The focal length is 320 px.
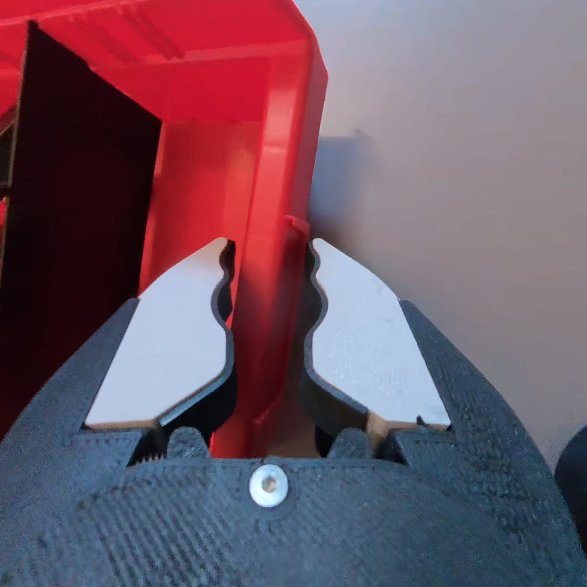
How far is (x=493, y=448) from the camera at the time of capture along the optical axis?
65 millimetres

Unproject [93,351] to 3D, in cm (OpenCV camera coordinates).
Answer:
(-4.8, 1.3, 7.5)

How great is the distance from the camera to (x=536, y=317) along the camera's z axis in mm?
139

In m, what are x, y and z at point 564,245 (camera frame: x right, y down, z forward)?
(0.105, -0.020, 0.133)

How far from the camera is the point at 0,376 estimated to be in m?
0.12

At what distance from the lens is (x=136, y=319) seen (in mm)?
84

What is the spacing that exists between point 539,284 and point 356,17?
14.5 cm

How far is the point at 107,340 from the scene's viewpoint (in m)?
0.08

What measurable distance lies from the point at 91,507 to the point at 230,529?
2.1 centimetres

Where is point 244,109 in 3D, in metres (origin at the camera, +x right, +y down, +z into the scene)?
(-0.024, -0.090, 0.147)

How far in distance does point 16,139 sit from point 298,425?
0.18 metres

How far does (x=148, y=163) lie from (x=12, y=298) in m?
0.10

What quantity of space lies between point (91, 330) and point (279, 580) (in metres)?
0.16

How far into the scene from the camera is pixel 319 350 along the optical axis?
0.08 metres

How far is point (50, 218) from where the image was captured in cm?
12.7

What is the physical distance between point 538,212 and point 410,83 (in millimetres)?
78

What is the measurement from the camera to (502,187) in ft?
0.45

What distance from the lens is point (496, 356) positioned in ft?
0.47
